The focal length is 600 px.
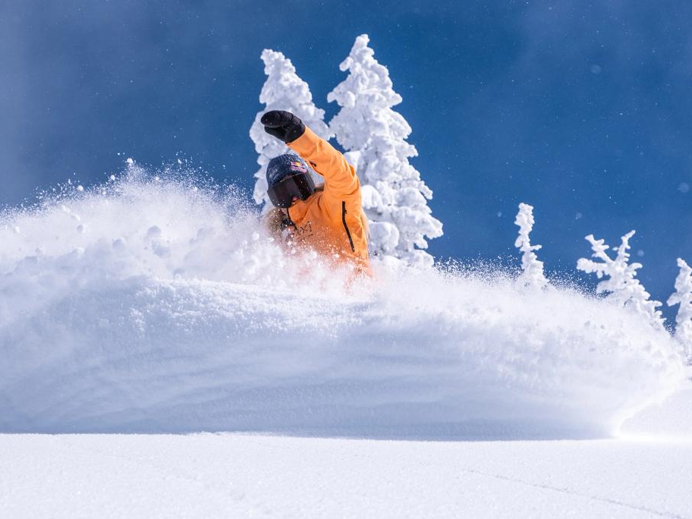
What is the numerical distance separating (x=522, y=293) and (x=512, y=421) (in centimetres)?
123

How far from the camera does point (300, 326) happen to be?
3860 mm

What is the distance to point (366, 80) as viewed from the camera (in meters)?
18.6

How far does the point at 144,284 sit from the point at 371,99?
1535 centimetres

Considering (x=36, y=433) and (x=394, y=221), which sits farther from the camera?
(x=394, y=221)

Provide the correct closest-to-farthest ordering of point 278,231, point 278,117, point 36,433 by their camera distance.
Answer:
point 36,433
point 278,117
point 278,231

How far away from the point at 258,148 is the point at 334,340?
14491 mm

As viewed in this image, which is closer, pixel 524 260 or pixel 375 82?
pixel 375 82

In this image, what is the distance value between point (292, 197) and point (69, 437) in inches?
175

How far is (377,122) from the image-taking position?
18256 millimetres

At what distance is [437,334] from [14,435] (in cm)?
250

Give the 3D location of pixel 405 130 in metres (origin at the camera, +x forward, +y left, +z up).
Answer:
(19.04, -1.90, 4.10)

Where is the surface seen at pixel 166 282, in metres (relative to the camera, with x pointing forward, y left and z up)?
(4.16, 1.25, -0.16)

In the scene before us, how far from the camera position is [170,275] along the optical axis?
472 centimetres

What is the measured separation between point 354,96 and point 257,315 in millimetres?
15520

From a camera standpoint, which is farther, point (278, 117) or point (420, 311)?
point (278, 117)

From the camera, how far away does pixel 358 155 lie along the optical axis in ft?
59.4

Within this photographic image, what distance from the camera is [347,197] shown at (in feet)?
22.9

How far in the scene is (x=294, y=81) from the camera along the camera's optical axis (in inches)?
698

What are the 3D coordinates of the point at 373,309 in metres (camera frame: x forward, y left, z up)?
(4.05, -0.19, -0.34)

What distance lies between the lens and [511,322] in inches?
153

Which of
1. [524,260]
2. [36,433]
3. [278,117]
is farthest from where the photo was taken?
[524,260]

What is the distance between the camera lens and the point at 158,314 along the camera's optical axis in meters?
3.96
